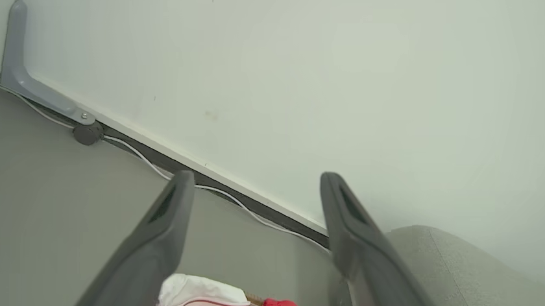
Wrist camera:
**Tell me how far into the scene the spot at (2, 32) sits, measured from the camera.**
48.3 centimeters or so.

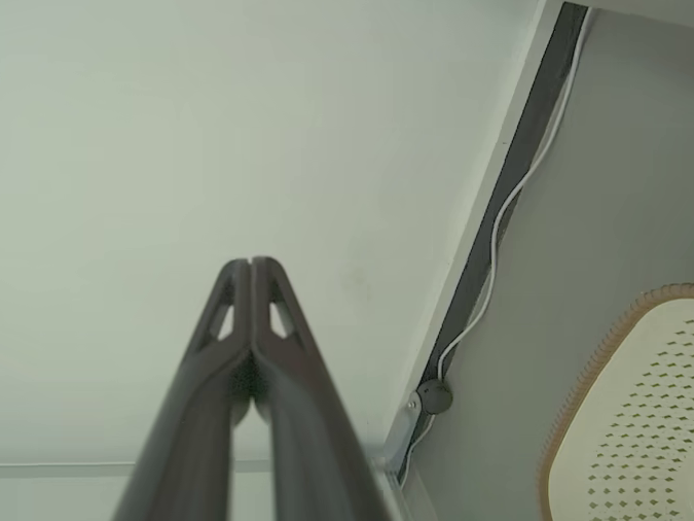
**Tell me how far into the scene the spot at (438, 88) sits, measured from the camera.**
64.7 centimeters or so.

